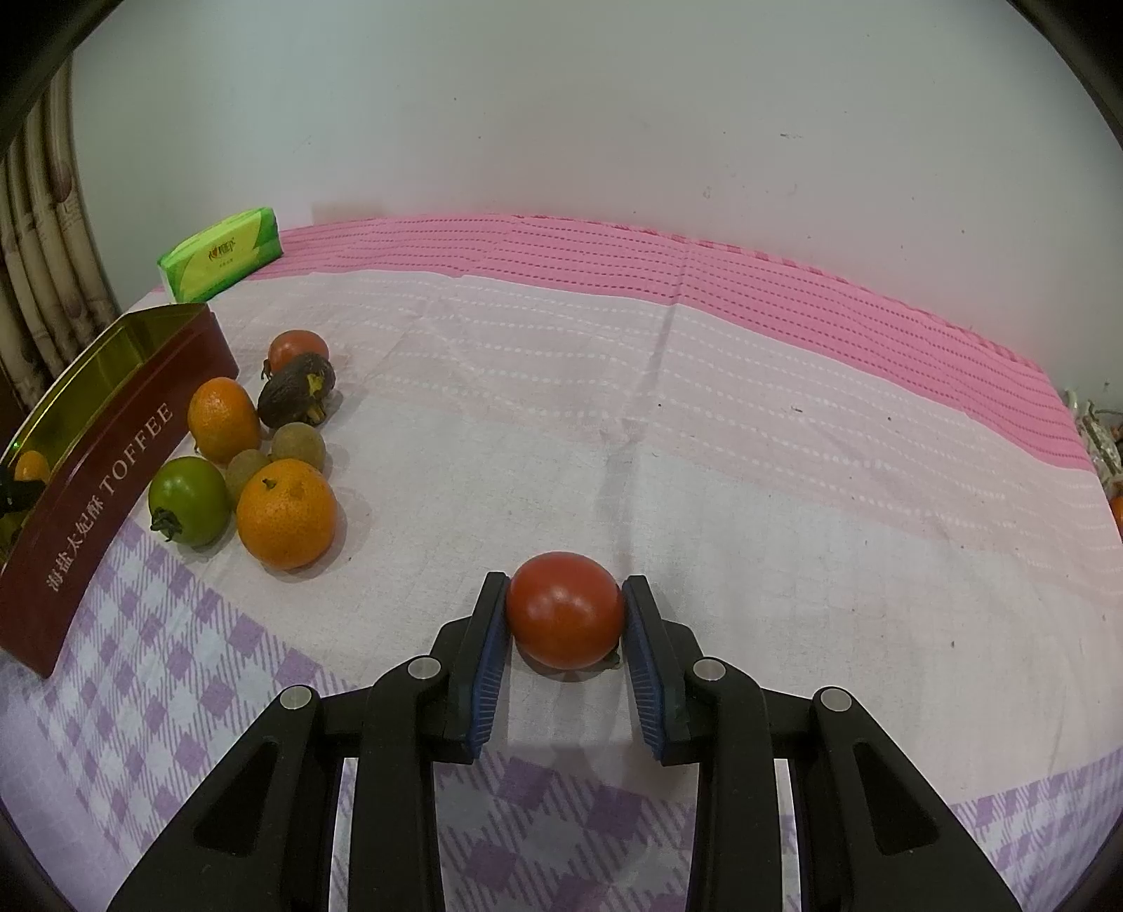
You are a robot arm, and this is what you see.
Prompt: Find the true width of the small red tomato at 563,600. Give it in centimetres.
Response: Probably around 3.0 centimetres.

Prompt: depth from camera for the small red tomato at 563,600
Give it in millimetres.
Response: It's roughly 100 millimetres from the lens.

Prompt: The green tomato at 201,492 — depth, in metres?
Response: I'd say 0.120 metres.

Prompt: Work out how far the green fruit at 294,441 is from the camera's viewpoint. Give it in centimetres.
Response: The green fruit at 294,441 sits about 14.4 centimetres away.

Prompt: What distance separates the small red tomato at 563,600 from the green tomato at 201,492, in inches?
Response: Estimated: 5.4 inches.

